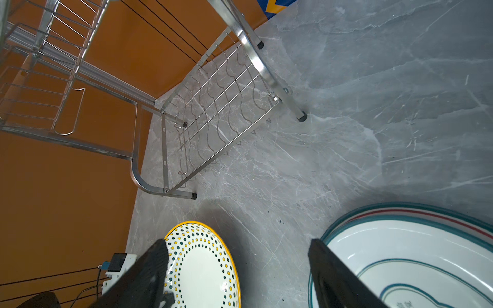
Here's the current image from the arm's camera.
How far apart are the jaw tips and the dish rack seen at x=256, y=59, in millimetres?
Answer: approx 202 millimetres
